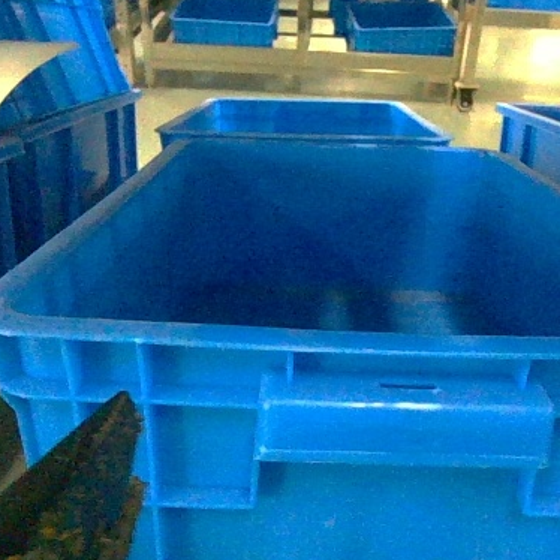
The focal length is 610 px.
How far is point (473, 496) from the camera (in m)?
0.241
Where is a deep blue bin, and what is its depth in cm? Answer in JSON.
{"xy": [241, 119], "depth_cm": 103.0}
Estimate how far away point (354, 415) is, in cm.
20.6
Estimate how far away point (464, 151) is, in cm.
59.9
